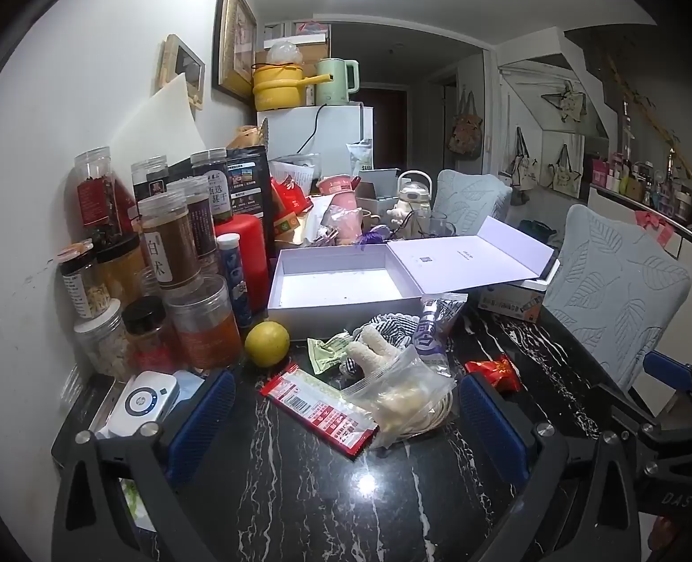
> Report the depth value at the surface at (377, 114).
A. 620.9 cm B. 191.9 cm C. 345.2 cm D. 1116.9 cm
C
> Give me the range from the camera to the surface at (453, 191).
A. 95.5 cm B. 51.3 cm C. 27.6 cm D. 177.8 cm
A
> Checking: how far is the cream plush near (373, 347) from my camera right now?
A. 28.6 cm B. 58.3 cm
A
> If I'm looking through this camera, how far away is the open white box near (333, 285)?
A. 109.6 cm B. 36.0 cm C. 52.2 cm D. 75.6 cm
C
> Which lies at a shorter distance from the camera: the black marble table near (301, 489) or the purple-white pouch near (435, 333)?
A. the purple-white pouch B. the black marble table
B
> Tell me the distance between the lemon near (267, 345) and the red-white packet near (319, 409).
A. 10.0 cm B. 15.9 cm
A
